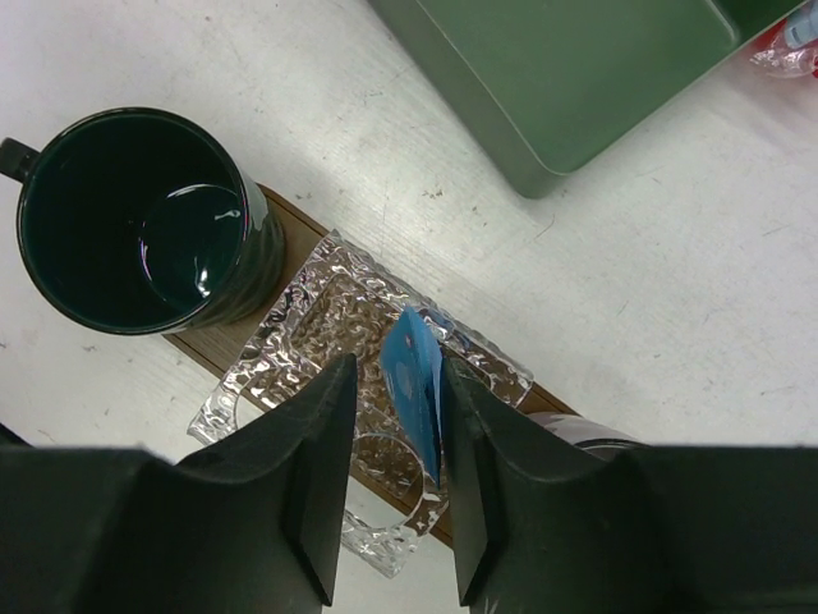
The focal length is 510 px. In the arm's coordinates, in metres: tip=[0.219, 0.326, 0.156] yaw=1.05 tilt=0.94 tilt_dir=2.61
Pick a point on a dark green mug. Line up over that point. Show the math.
Dark green mug: pixel (146, 236)
Spot straight below the gripper: (396, 368)
Offset right in the image ≈ -0.134 m
Offset up in the image ≈ 0.063 m
Image right, in the arm's axes = (cos(yaw), sin(yaw)) = (cos(1.05), sin(1.05)) = (0.498, 0.867)
Image up, in the arm's axes = (-sin(yaw), cos(yaw)) = (-0.867, 0.498)
Move = offset right × image right + offset up × image up = -0.134 × (0.498, 0.867) + 0.063 × (-0.867, 0.498) = (-0.121, -0.085) m
New position = tip + move = (0.219, 0.326) + (-0.121, -0.085) = (0.098, 0.241) m
Length of the move = √((-0.121)² + (-0.085)²) = 0.148 m
Already lined up (within 0.02 m)? 0.148 ≥ 0.02, so no
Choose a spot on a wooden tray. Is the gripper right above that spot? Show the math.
Wooden tray: pixel (214, 348)
Spot straight below the gripper: (396, 368)
Offset right in the image ≈ -0.100 m
Offset up in the image ≈ 0.003 m
Image right, in the arm's axes = (cos(yaw), sin(yaw)) = (cos(1.05), sin(1.05)) = (0.498, 0.867)
Image up, in the arm's axes = (-sin(yaw), cos(yaw)) = (-0.867, 0.498)
Move = offset right × image right + offset up × image up = -0.100 × (0.498, 0.867) + 0.003 × (-0.867, 0.498) = (-0.052, -0.085) m
New position = tip + move = (0.219, 0.326) + (-0.052, -0.085) = (0.167, 0.241) m
Length of the move = √((-0.052)² + (-0.085)²) = 0.100 m
Lined up (within 0.02 m)? 0.100 ≥ 0.02, so no
